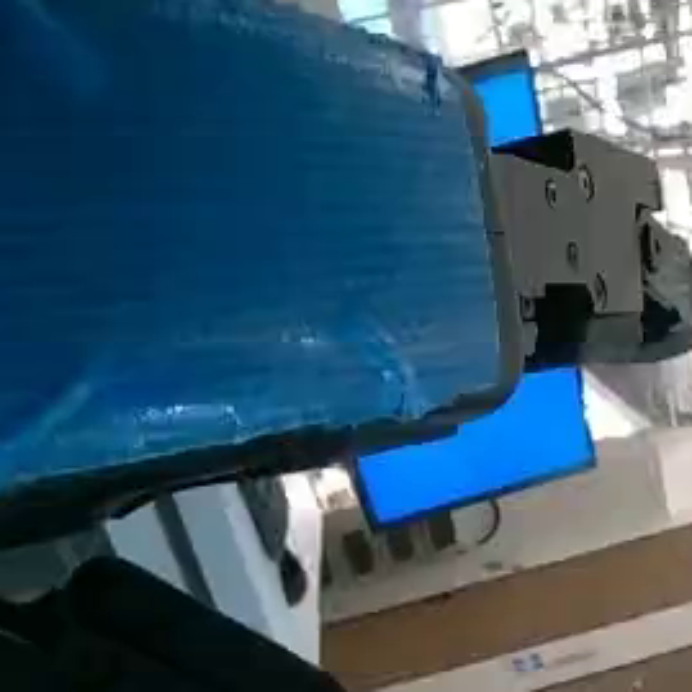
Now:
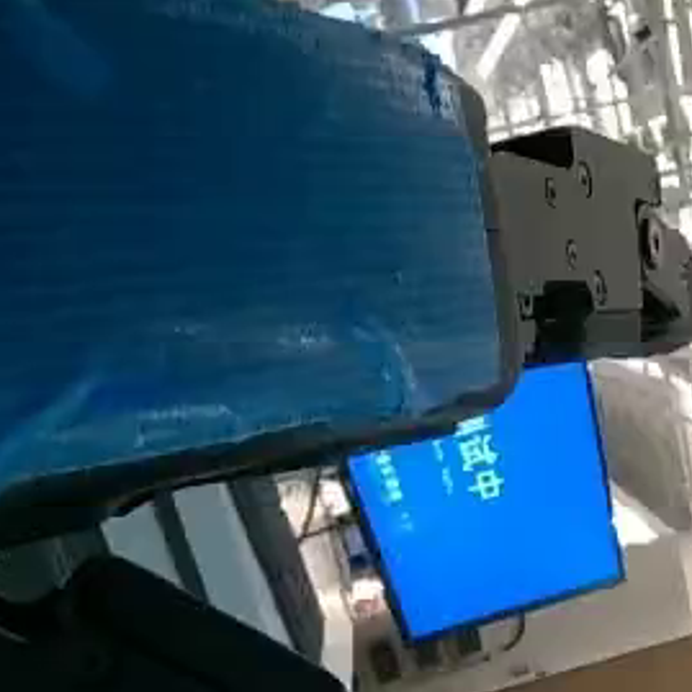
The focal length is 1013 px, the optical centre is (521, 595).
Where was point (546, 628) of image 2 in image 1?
[522, 521]
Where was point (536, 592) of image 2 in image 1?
[507, 479]
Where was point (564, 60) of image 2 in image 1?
out of view
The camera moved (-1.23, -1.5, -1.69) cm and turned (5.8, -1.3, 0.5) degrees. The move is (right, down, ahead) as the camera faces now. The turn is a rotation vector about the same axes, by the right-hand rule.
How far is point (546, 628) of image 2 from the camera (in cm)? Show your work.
In image 1: (522, 521)
Lens distortion: small
Corrected for the turn = (522, 521) rotated by (-5.8, 1.3, -0.5) degrees = (545, 624)
Disparity in y = 624 - 628 = -4 px, too small to triangulate
Depth by eye ≈ 530.1 cm
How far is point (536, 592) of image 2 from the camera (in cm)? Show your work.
In image 1: (507, 479)
Lens distortion: small
Corrected for the turn = (507, 479) rotated by (-5.8, 1.3, -0.5) degrees = (529, 582)
Disparity in y = 582 - 592 = -10 px
Pixels from centre = 582 - 595 = -13 px
Depth = (focal length × move down - pixels from centre × move ahead) / disparity = (1013 × (-1.5) - (-13) × (-1.69)) / (-10) = (-1519.5 - 21.97) / (-10) = -1541.47 / (-10) = 154.1 cm
